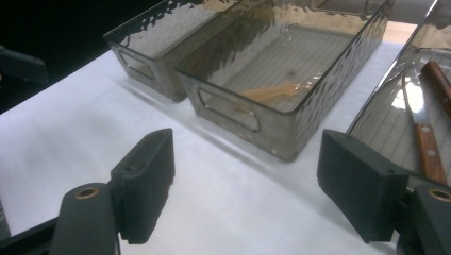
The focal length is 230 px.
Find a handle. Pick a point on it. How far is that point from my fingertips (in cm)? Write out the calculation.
Where the fingertips would meet: at (243, 141), depth ≈ 11.2 cm
Handle: at (433, 170), depth ≈ 19.4 cm
Ahead = object depth − fingertip depth = 19.4 − 11.2 = 8.2 cm
Right of the fingertips ≈ 16.7 cm
Down from the fingertips ≈ 3.0 cm
Distance = √(ahead² + right² + down²) = √(8.2² + 16.7² + 3.0²) = 18.8 cm
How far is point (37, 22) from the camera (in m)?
0.48
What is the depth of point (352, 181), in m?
0.08
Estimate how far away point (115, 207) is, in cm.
6.5
